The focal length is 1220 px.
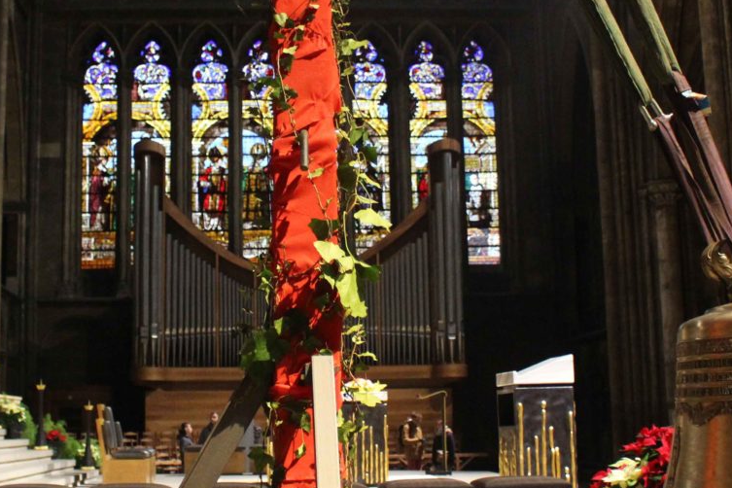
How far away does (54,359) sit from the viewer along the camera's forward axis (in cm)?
2085

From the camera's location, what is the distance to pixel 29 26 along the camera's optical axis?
70.4 feet

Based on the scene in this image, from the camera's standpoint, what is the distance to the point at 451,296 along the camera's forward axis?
693 inches

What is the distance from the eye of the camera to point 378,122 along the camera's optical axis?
873 inches

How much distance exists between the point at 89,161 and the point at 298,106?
1999 cm

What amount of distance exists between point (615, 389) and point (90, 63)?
37.4ft

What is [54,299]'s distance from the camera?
824 inches

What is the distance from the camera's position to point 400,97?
22.4 meters

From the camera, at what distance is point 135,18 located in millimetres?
22190

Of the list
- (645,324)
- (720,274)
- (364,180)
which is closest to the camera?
(720,274)

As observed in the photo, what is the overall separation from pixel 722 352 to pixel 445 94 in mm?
20642

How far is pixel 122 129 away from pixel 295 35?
65.0ft

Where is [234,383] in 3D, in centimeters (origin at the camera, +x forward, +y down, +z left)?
(1736, 198, 186)

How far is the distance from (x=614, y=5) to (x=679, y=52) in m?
1.84

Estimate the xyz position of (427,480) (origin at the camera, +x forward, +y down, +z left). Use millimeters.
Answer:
(6191, 1188, -307)

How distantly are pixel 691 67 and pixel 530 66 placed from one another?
488cm

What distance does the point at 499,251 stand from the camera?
2225 centimetres

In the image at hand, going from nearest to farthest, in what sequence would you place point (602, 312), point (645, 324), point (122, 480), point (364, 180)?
point (364, 180) < point (122, 480) < point (645, 324) < point (602, 312)

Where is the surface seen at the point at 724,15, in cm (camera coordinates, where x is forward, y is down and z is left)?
(1229, -230, -360)

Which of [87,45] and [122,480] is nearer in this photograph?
[122,480]

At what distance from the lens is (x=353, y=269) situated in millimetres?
2452

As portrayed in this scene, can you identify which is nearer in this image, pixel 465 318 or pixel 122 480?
pixel 122 480

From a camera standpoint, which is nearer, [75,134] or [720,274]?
[720,274]
